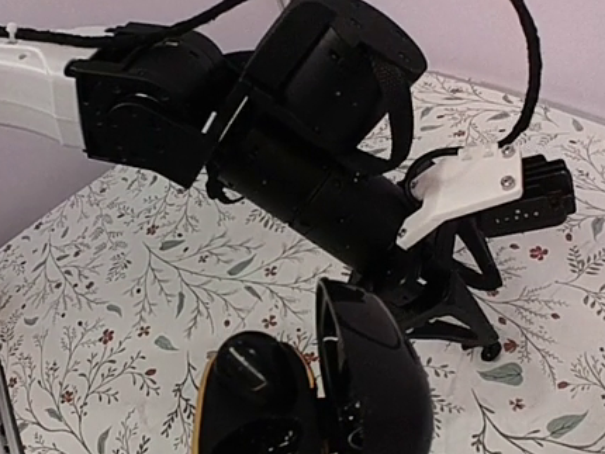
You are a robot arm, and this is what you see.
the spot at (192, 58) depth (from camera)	9.4 in
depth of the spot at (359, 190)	10.1 in
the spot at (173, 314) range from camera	18.0 in
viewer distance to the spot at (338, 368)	3.2 in
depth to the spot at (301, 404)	3.1 in
